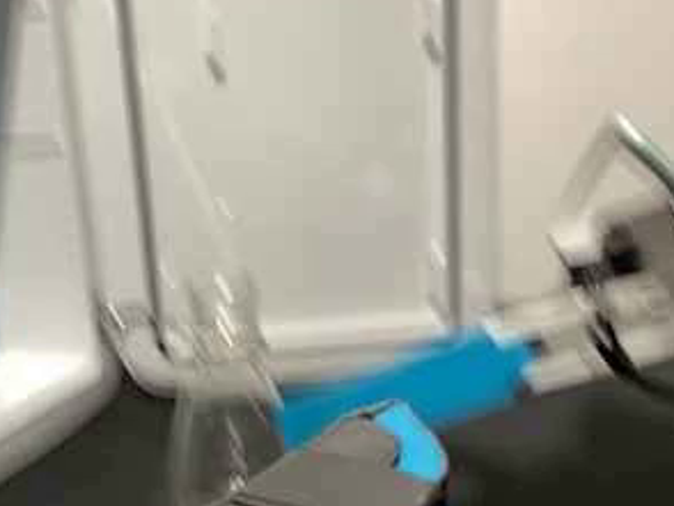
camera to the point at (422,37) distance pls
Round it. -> 68 cm
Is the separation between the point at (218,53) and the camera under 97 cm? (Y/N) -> Y
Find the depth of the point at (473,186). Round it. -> 71 cm
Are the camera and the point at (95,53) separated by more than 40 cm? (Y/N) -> Y
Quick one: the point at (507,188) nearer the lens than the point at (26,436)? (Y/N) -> N
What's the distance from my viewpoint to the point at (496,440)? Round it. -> 62 cm
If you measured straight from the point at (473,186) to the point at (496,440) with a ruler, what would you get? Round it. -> 18 cm
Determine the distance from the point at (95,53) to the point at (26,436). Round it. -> 25 cm
